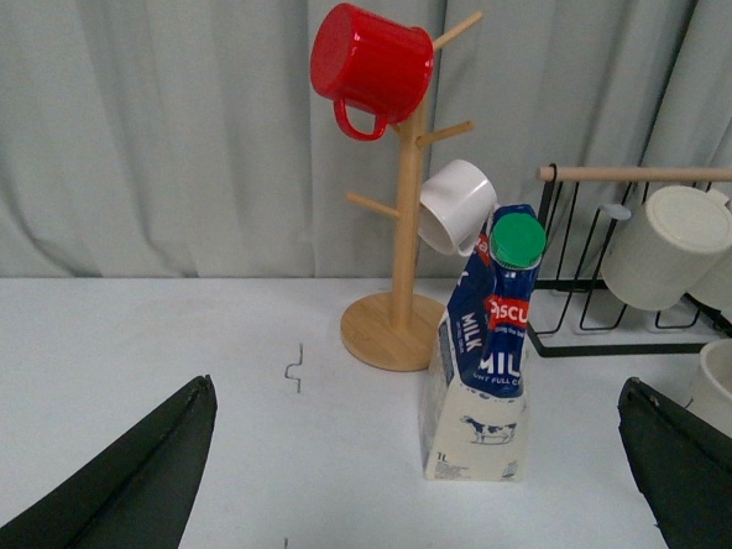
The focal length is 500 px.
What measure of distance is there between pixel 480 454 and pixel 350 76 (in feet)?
0.92

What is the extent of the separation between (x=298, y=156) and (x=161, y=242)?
201 mm

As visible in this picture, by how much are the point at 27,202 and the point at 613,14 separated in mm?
627

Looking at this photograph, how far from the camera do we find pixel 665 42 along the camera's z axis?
18.52 inches

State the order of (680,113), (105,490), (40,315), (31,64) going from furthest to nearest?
1. (40,315)
2. (680,113)
3. (31,64)
4. (105,490)

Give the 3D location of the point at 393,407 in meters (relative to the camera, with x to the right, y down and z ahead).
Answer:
(0.025, 0.118, 0.438)

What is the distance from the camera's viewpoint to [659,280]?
17.26 inches

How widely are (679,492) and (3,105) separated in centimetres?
59.3

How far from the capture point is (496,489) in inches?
14.45

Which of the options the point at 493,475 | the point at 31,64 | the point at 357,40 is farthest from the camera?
the point at 31,64

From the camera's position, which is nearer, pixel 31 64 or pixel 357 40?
pixel 357 40

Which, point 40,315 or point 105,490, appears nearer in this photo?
point 105,490

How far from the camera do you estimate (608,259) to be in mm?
484

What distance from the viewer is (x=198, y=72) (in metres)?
0.45

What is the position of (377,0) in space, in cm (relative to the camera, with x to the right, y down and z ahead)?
(1.0, -23.9, 42.9)

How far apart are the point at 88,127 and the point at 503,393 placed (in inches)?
17.71

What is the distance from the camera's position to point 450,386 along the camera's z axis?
32.1 centimetres

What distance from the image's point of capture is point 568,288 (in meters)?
0.61

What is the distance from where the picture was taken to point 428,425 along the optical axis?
380 millimetres

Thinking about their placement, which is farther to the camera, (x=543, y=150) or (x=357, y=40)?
(x=543, y=150)

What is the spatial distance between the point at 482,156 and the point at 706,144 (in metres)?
0.24

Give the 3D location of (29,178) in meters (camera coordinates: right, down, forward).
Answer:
(-0.359, -0.102, 0.519)

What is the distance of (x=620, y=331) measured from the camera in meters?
0.54
